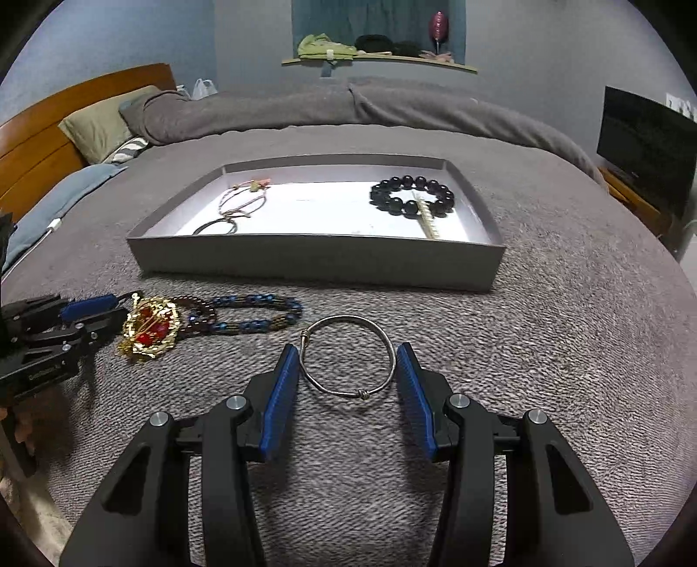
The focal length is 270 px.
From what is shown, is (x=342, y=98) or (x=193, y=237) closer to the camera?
(x=193, y=237)

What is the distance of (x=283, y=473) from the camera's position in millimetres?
97

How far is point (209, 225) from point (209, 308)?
0.443ft

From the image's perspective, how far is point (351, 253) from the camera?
0.512 feet

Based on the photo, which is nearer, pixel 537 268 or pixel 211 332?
pixel 211 332

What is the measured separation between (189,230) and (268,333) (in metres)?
0.184

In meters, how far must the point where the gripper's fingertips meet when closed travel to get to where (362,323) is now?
0.024

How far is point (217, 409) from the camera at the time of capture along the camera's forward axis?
7.1 centimetres

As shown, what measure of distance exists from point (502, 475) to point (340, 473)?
0.244ft

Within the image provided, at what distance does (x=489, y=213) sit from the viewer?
0.174 m

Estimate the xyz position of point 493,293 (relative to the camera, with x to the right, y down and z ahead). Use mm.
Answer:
(98, 5, 158)

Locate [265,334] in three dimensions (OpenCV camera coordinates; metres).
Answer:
(-0.044, 0.026, 0.141)

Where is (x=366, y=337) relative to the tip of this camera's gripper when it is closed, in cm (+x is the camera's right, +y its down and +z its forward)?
(1.0, -1.0, 0.9)

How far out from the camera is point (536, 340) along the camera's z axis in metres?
0.130

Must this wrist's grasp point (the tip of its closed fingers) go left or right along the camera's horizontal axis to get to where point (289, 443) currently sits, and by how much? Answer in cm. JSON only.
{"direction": "left", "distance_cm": 2.6}

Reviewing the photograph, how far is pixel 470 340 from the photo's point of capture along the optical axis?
0.442ft

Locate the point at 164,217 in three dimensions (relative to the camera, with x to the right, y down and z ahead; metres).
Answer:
(-0.185, -0.070, 0.225)

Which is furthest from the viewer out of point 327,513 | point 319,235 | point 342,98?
point 342,98

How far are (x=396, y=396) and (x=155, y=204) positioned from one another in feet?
1.438

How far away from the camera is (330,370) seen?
0.127m

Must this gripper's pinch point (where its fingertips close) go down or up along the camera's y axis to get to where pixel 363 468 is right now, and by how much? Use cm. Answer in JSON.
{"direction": "down", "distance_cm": 4.3}

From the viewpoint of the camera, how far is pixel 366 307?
0.154 meters

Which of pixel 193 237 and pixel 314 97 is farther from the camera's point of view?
pixel 314 97

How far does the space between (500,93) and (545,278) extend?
7.951 ft

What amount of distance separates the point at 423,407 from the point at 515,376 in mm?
82

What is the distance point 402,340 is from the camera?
13.5 cm

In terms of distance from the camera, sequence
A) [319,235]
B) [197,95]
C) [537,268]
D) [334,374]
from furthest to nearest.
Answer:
[197,95] > [537,268] > [319,235] > [334,374]
